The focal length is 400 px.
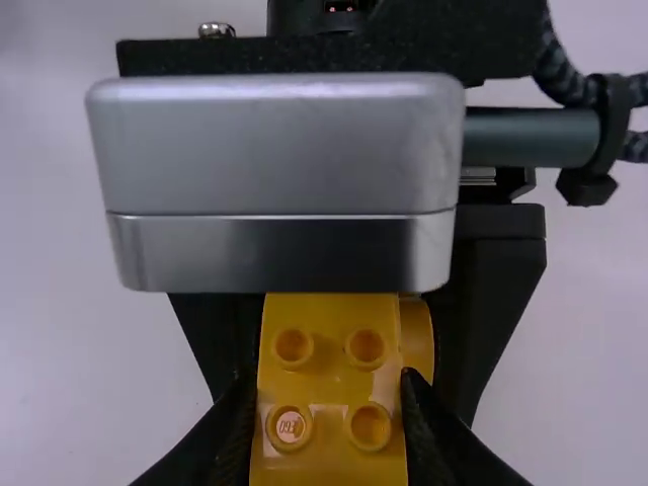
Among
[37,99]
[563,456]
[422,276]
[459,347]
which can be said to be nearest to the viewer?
[422,276]

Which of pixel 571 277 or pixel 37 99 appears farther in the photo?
pixel 37 99

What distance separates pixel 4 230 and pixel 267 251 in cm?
18.7

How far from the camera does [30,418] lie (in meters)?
0.141

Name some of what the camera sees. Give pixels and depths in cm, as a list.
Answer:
- yellow block [329, 385]: 8.4 cm

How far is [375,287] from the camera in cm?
6.3

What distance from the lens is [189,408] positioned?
14.4 centimetres

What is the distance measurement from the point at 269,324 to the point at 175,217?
0.038 m

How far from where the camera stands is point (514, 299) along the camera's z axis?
0.103 m

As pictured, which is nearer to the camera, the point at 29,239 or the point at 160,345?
the point at 160,345

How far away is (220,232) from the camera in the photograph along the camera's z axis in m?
0.061

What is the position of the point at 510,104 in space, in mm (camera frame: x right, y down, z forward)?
(112, -86, 238)

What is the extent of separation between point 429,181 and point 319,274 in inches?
0.85

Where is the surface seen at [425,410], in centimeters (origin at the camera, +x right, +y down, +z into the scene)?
(1.8, 2.9, 7.1)

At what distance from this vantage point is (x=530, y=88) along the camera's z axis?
9.67 inches

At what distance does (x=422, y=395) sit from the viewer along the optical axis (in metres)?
0.077

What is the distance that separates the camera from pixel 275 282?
2.46 inches

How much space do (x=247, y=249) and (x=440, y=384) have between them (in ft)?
0.262
